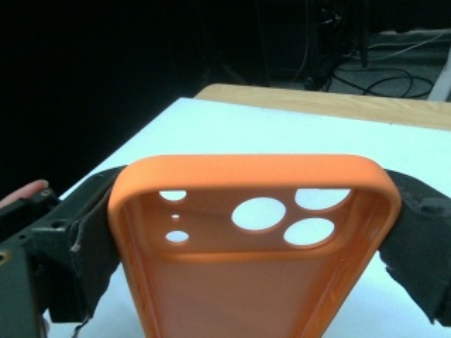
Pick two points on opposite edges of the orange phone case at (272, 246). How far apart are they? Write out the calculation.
Actual size ≈ 7.0 cm
Opposite edges: (117, 246), (378, 246)
Size in the image = 378 - 117 = 261 px
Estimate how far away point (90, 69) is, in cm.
100.9
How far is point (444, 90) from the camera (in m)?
1.353
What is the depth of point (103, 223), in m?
0.076
